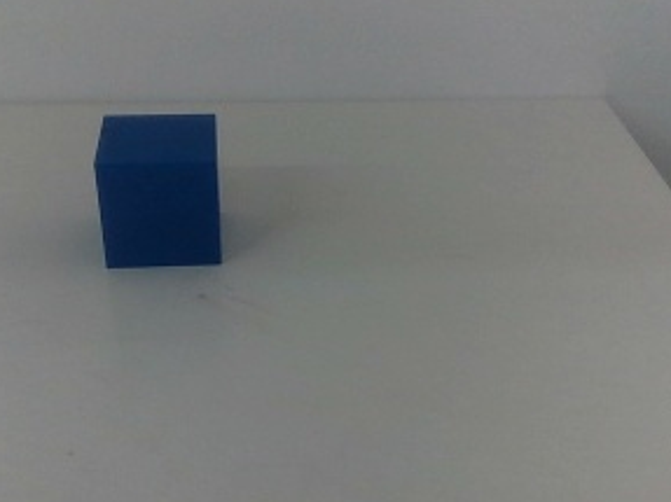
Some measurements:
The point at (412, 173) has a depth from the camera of 56.6 centimeters.
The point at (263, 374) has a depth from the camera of 40.2 centimeters.
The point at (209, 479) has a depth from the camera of 34.8 centimeters.
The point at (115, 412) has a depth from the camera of 37.8 centimeters.
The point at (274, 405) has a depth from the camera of 38.4 centimeters.
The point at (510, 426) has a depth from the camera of 37.8 centimeters.
